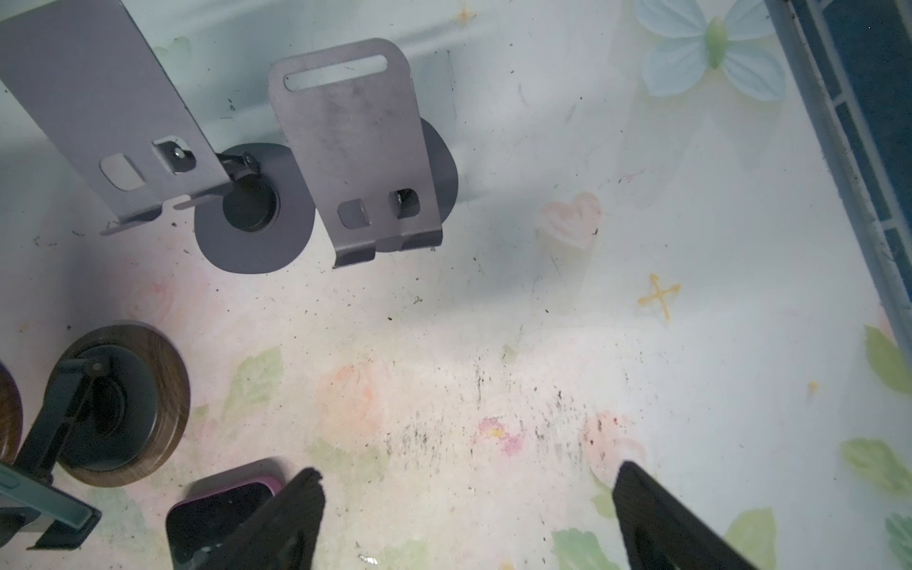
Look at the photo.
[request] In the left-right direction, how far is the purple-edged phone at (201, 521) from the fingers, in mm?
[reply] 154 to the left
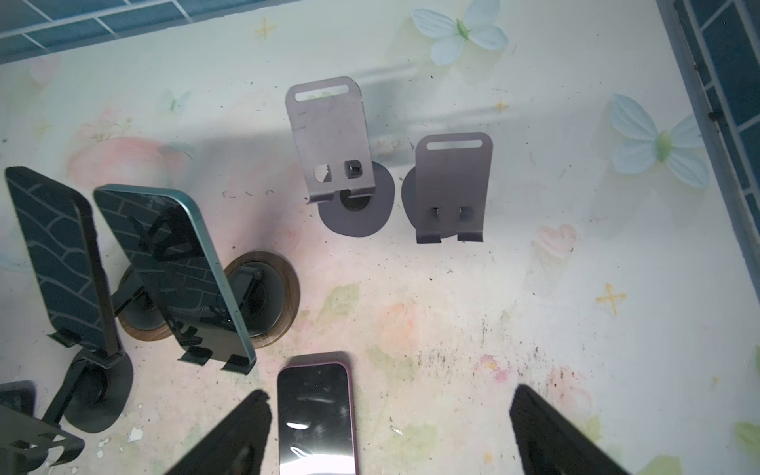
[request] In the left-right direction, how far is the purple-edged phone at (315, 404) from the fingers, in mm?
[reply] 65 to the left
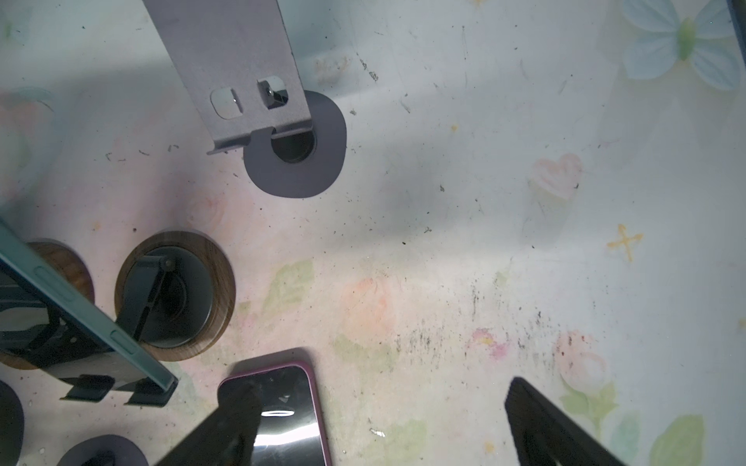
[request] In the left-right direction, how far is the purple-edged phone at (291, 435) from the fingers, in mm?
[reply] 62 to the left
